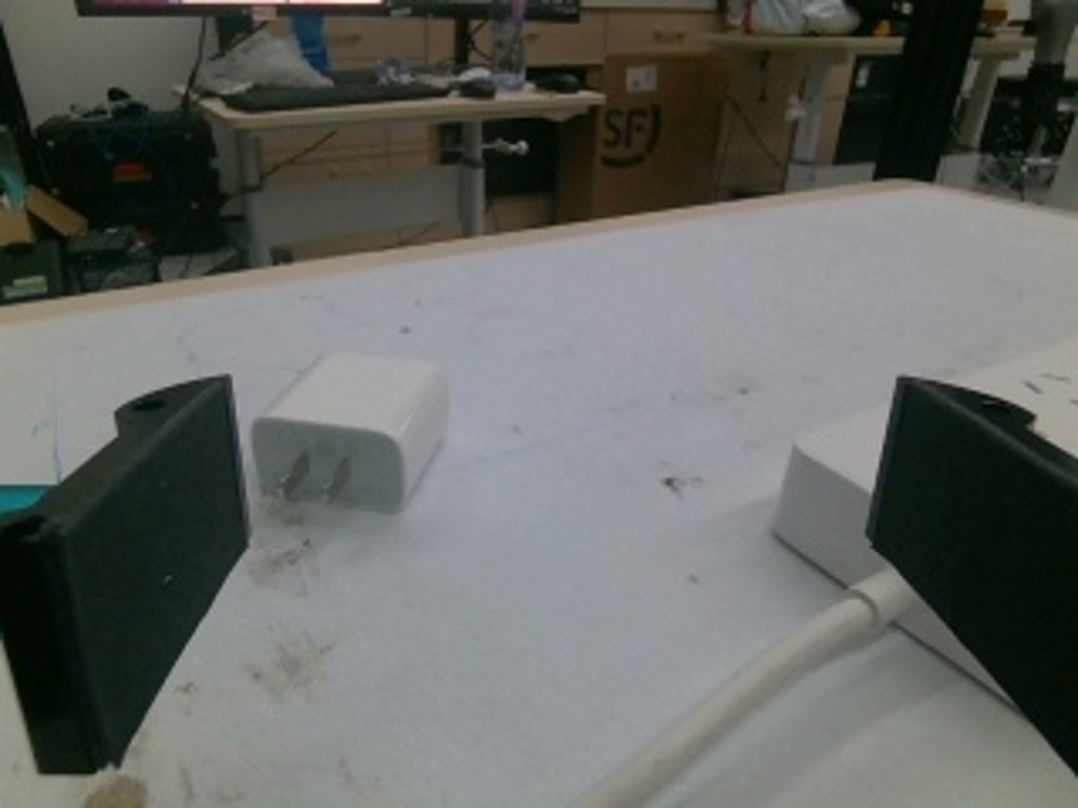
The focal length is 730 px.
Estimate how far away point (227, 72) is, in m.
1.480
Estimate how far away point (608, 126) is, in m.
2.481
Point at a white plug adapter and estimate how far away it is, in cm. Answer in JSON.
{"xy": [345, 439], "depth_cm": 20.6}
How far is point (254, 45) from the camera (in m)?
1.526
